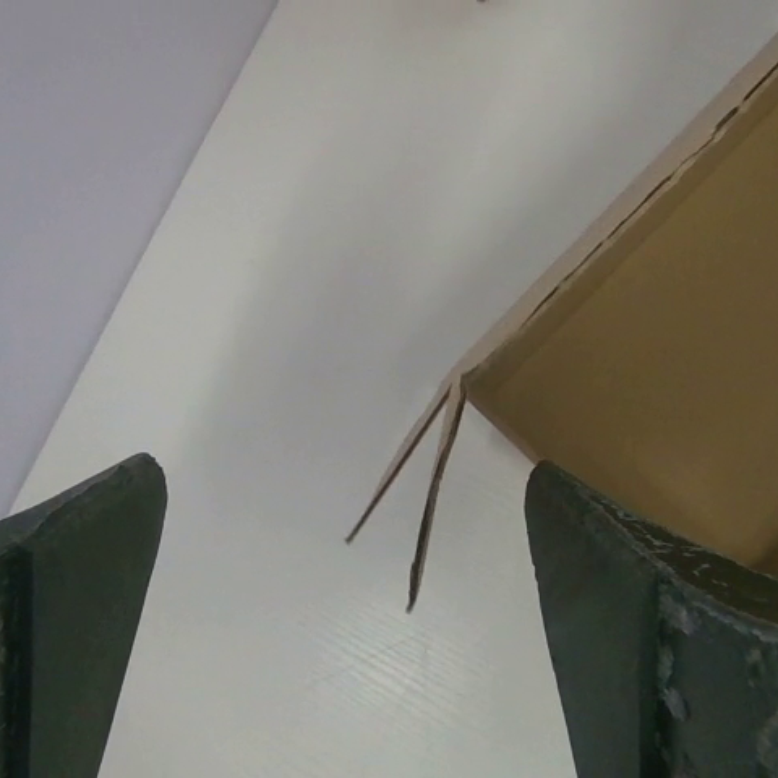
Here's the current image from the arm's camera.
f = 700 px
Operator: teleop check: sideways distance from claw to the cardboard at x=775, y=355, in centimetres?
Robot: 20.5 centimeters to the right.
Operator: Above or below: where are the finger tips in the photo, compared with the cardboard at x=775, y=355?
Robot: Below.
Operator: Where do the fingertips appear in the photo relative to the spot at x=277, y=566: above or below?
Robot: Above.
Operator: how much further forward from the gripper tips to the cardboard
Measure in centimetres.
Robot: 15.3 centimeters.
